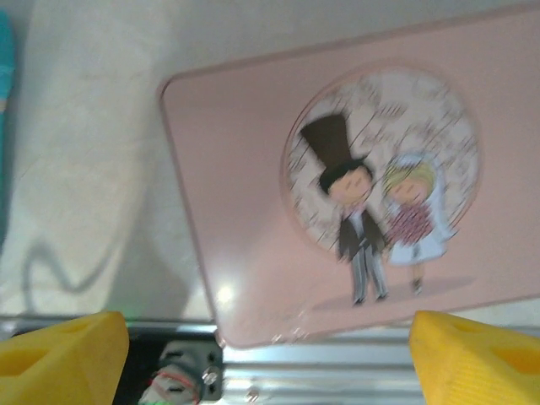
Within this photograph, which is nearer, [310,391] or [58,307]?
[58,307]

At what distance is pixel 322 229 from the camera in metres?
0.200

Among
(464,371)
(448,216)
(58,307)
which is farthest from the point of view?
(58,307)

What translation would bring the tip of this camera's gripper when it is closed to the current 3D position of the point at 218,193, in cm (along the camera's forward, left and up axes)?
(10.2, 2.8, 4.1)

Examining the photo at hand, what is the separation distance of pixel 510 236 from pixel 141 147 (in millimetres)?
271

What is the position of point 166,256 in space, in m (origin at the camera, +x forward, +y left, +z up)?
(0.295, 0.088, -0.047)

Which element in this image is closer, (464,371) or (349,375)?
(464,371)

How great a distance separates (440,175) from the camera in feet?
0.634

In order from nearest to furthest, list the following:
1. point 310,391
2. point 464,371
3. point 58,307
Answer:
1. point 464,371
2. point 58,307
3. point 310,391

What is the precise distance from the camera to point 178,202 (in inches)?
11.13

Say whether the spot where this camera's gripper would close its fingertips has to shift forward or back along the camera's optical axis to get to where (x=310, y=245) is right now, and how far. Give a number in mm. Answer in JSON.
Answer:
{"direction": "forward", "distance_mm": 110}

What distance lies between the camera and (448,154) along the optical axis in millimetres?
191

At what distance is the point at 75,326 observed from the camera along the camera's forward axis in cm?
8.0

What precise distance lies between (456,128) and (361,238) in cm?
8.3

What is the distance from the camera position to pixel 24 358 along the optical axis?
7.0cm

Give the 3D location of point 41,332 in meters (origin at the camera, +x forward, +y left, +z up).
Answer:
(0.076, 0.052, -0.030)

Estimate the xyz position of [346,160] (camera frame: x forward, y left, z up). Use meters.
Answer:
(0.190, -0.047, 0.025)

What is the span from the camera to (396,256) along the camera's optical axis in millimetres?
205

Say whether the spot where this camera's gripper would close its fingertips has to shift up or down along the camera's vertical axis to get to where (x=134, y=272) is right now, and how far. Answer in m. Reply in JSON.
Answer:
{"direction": "down", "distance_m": 0.027}

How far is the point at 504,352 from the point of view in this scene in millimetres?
69

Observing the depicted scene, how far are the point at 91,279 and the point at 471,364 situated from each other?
309 millimetres

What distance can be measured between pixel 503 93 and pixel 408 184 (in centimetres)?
7.1

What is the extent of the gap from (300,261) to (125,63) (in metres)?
0.201

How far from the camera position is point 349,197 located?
196mm

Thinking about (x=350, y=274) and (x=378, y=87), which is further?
(x=350, y=274)

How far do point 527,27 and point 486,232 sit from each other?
11.5cm

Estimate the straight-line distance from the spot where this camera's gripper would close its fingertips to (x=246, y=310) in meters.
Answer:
0.125
